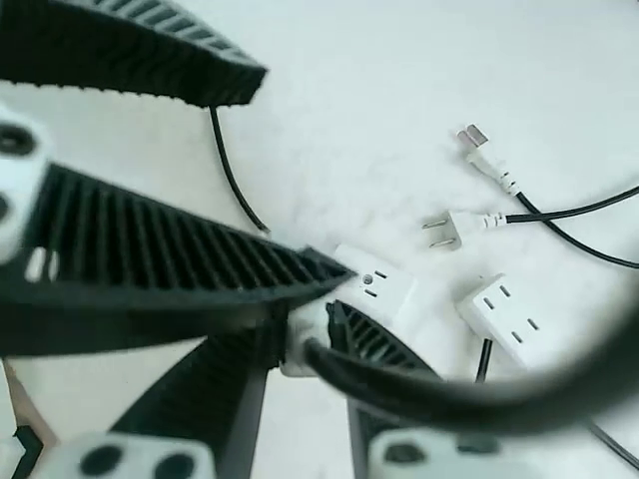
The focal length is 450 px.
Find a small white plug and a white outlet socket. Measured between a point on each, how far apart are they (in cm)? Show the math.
Small white plug: pixel (480, 155), depth: about 29.3 cm
White outlet socket: pixel (380, 289), depth: about 25.9 cm
Offset across the image: about 10.8 cm
Depth offset = 29.3 - 25.9 = 3.4 cm
Straight-line distance = sqrt(offset across the image^2 + depth offset^2) = sqrt(10.8^2 + 3.4^2) = 11.3 cm
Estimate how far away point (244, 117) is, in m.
0.29
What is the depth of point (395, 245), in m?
0.27
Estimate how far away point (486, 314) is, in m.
0.24
